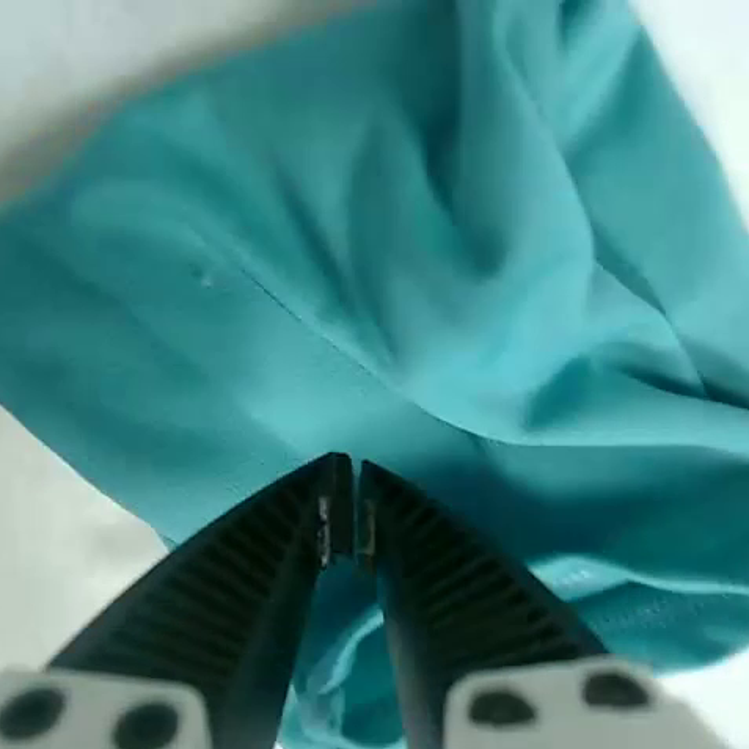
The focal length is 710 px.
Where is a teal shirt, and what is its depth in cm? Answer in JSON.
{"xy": [393, 267], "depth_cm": 14.7}
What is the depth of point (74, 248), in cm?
15.0
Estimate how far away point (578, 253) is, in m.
0.144
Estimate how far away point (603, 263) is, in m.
0.153
